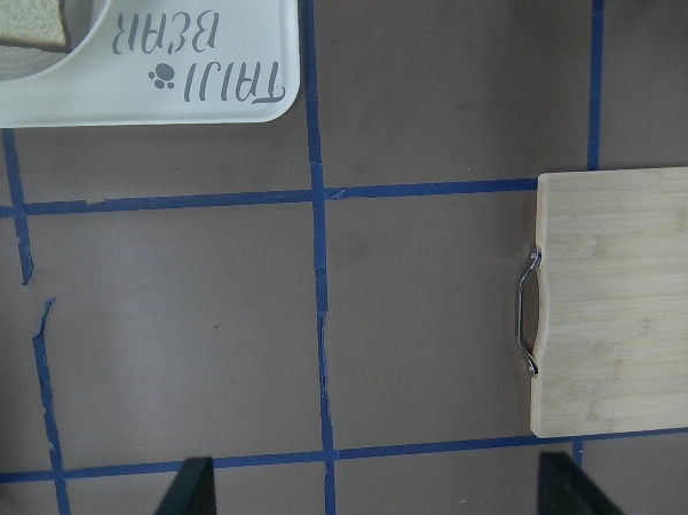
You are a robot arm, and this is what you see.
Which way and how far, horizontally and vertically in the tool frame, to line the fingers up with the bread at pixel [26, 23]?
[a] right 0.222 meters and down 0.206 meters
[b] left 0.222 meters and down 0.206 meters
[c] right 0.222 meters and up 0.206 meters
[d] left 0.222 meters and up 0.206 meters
d
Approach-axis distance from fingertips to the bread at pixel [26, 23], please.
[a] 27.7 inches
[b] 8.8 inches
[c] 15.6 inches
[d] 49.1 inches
b
